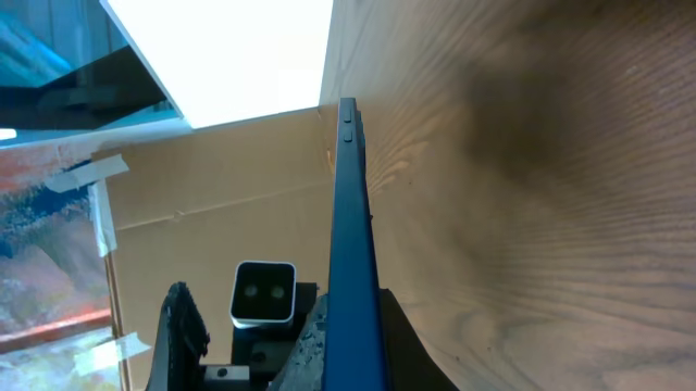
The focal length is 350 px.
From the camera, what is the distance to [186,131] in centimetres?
97.5

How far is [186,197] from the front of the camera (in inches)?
37.02

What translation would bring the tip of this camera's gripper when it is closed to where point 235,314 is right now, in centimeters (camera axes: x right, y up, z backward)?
(-7.0, -4.2, -13.0)

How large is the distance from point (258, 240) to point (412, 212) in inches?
21.90

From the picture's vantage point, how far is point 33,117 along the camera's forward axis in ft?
2.960

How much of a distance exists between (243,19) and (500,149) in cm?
52.9

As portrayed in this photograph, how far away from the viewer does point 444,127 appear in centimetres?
34.5

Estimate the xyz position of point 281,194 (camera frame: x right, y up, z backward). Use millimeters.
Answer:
(-171, -3, -951)

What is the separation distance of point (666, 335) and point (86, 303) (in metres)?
1.068

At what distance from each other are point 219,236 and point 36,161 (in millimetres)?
527

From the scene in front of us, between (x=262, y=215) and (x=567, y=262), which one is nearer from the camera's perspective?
(x=567, y=262)

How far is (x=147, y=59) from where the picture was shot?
65.9cm

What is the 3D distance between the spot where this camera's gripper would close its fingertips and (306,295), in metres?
0.154

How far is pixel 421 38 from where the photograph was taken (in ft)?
1.151

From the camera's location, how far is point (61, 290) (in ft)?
2.825

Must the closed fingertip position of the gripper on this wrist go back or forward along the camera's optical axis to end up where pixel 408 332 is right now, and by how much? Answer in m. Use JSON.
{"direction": "back", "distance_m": 0.024}

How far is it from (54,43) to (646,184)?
3.349ft

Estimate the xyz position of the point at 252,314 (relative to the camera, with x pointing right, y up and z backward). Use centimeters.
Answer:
(-5.9, -7.8, -22.7)

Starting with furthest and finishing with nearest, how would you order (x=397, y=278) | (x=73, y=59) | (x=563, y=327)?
(x=73, y=59), (x=397, y=278), (x=563, y=327)

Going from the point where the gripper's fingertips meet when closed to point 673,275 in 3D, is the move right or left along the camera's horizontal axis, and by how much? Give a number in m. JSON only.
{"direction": "right", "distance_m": 0.156}

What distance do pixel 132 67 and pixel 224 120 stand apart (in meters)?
0.240

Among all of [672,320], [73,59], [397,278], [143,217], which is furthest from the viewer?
[143,217]

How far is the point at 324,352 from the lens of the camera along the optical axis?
0.211 feet

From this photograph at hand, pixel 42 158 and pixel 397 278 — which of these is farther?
pixel 42 158

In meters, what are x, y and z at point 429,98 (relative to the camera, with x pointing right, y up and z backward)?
(0.087, 0.098, -0.362)

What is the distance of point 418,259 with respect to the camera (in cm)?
48.8

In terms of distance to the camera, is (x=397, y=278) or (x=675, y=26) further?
(x=397, y=278)
